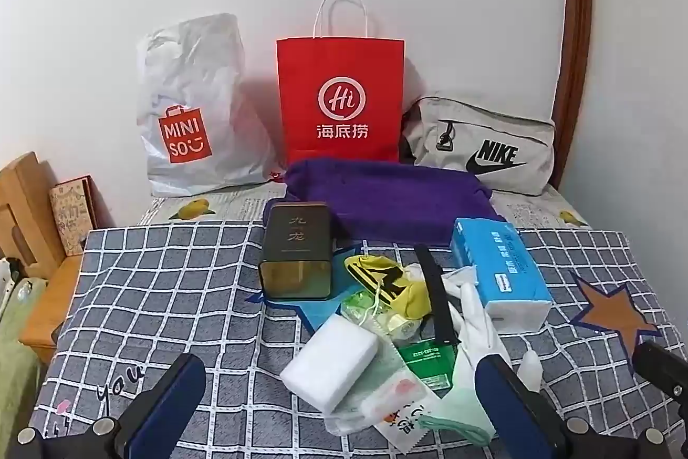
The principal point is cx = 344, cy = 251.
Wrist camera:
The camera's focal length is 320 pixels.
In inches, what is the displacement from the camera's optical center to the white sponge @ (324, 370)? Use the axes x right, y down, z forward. [-0.5, 3.5, 10.3]
